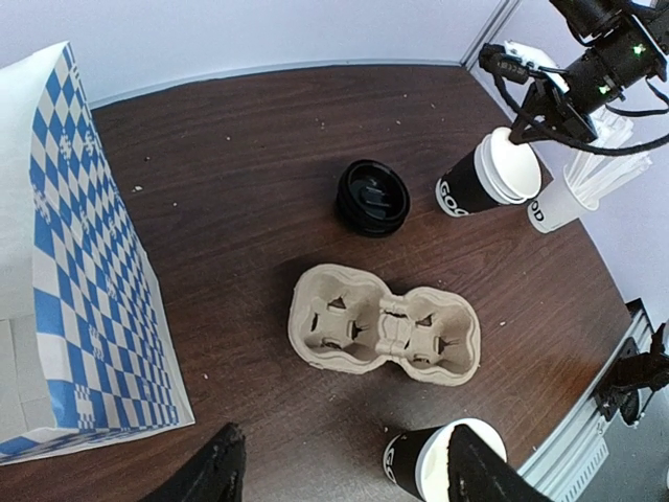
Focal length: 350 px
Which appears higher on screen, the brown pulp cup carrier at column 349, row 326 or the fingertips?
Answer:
the brown pulp cup carrier at column 349, row 326
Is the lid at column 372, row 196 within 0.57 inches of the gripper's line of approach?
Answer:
no
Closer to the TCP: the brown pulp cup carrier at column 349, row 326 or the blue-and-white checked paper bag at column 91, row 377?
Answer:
the blue-and-white checked paper bag
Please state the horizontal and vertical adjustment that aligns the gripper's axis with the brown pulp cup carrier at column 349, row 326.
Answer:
0.1 inches to the right, 5.3 inches down
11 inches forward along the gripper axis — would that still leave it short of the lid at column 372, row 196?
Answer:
yes
